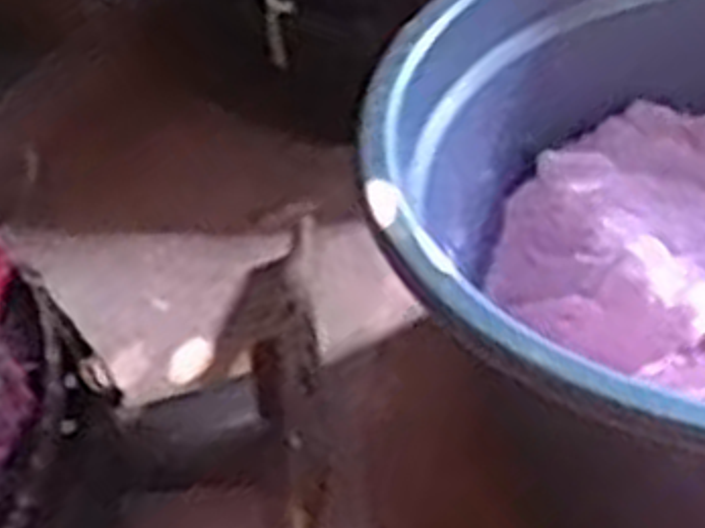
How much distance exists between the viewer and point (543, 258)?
0.809 m

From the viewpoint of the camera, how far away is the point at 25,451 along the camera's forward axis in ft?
2.348

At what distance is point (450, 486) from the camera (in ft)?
2.534

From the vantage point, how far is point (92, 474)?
779mm

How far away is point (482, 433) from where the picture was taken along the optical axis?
0.798 m

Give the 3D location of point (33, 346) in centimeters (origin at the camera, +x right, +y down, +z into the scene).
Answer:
(-14.6, 3.7, 76.4)

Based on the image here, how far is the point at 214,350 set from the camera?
2.845 ft

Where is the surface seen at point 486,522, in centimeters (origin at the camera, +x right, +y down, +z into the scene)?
(6.4, 12.3, 75.8)

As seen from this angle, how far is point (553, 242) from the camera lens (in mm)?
812

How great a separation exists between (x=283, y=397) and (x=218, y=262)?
0.178m

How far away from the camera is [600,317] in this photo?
2.555 feet

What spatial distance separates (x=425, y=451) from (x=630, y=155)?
0.197 m

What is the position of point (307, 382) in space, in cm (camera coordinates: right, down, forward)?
(-2.1, 5.7, 78.4)

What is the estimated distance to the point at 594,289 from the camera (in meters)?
0.788
